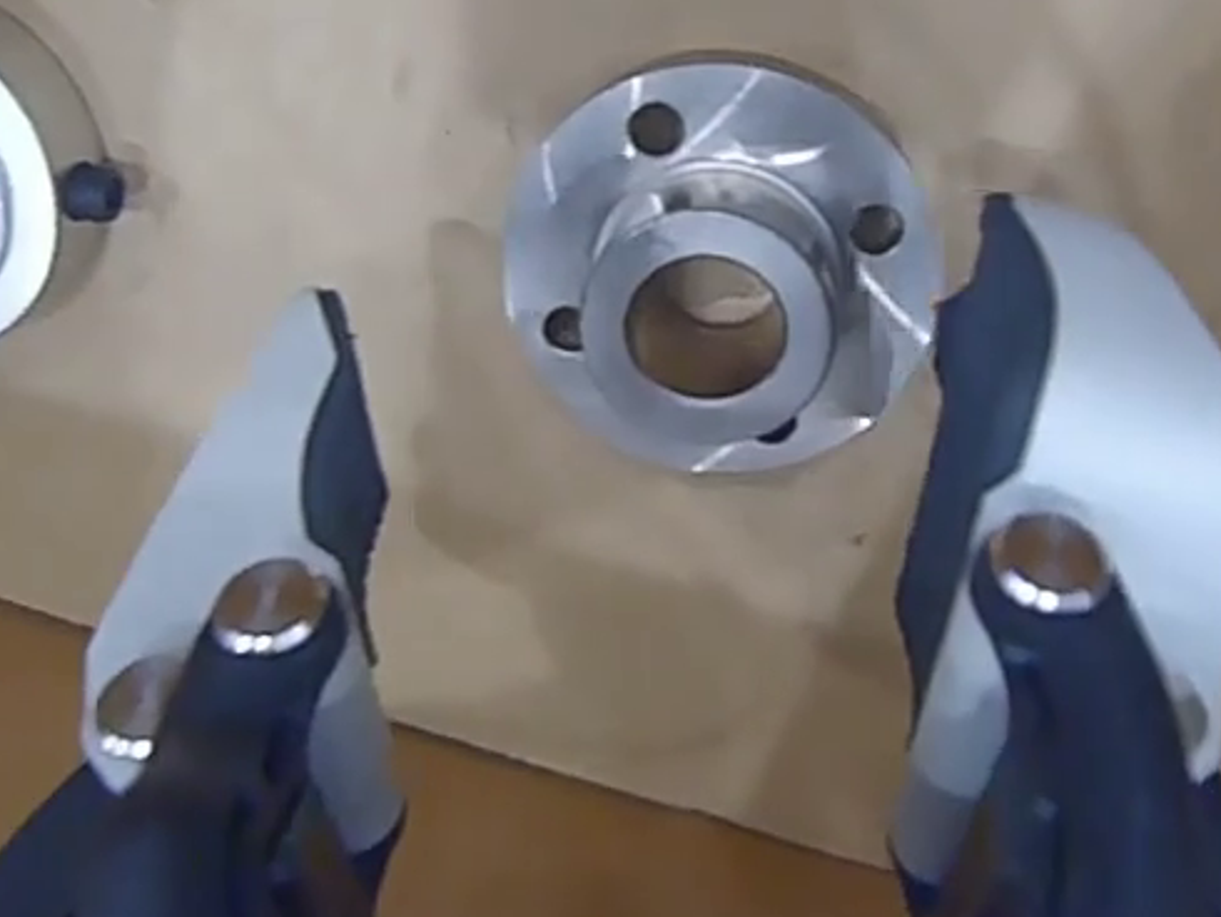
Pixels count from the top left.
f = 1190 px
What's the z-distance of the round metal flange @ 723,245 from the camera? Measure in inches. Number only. 5.7
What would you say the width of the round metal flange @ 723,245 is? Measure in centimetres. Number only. 5.6
